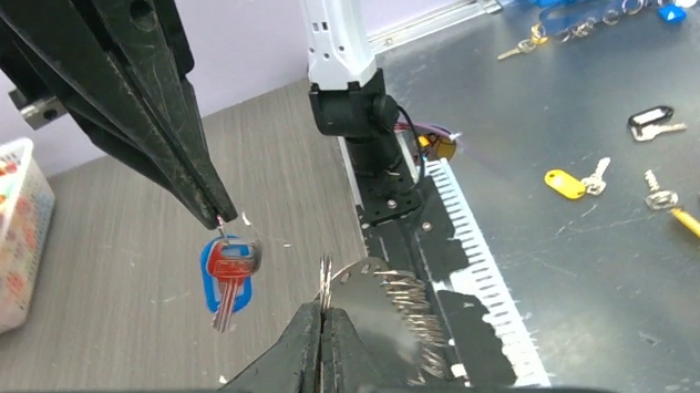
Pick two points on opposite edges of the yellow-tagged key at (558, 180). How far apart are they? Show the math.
Physical size ≈ 4.8 cm
Edges: (546, 172), (583, 195)
Size in pixels = sqrt((583 - 546)^2 + (195 - 172)^2) = 44 px
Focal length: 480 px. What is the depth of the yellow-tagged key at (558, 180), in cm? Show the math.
Depth = focal length * physical size / size in pixels = 480 * 4.8 / 44 = 52.4 cm
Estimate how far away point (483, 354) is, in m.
0.455
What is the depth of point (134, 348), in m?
0.598
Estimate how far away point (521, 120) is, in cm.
61.1
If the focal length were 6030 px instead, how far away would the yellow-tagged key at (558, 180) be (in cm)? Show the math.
Depth = focal length * physical size / size in pixels = 6030 * 4.8 / 44 = 657.8 cm
